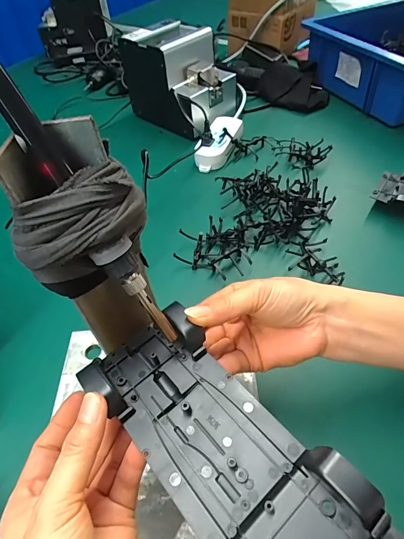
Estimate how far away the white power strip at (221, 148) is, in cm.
60.8
